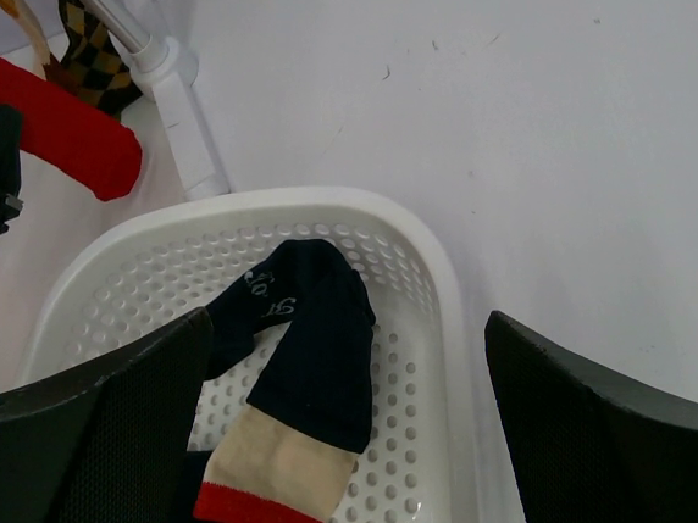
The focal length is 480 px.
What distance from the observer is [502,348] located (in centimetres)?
13.3

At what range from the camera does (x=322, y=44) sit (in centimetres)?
41.3

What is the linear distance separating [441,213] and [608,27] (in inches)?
6.95

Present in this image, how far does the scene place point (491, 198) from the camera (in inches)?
11.86

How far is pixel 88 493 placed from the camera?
0.268 feet

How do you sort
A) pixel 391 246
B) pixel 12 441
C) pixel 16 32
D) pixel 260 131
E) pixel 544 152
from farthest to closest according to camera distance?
1. pixel 16 32
2. pixel 260 131
3. pixel 544 152
4. pixel 391 246
5. pixel 12 441

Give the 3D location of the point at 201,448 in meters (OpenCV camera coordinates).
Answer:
(-0.091, 0.115, 0.293)

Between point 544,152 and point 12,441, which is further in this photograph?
point 544,152

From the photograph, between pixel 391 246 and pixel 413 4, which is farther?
pixel 413 4

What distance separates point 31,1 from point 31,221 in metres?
0.301

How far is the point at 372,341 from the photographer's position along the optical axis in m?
0.282

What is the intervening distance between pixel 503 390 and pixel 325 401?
126 millimetres

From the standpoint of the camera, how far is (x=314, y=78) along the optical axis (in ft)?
1.311

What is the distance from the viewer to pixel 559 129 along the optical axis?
30.4 cm

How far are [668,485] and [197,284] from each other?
0.288 meters

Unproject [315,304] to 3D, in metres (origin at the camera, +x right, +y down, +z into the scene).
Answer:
(-0.016, 0.021, 0.235)

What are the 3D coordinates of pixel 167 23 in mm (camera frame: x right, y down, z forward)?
(-192, -252, 508)

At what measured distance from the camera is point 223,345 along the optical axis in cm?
27.1

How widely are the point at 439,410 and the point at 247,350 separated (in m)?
0.120

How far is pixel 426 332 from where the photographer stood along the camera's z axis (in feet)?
0.892

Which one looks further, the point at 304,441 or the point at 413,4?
the point at 413,4

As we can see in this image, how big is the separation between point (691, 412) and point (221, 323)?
0.221m

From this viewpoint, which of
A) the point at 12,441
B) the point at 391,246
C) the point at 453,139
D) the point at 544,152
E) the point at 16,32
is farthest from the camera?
the point at 16,32
